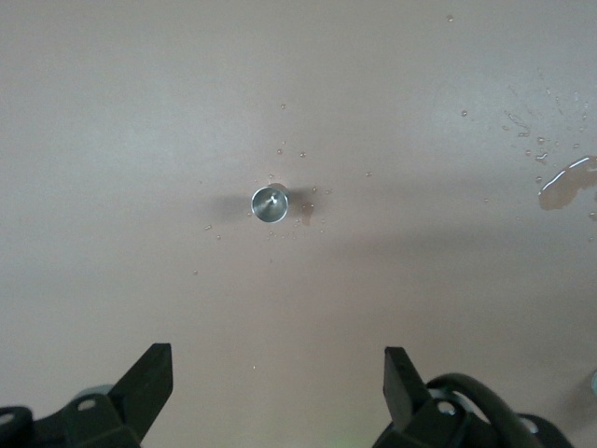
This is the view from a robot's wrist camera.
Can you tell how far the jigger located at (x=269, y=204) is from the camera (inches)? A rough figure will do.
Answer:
19
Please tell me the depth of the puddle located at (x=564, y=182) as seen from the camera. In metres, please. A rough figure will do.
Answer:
0.59
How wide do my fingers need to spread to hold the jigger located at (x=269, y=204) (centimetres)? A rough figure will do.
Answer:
5
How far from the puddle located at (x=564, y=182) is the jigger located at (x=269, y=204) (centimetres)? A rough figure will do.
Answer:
49
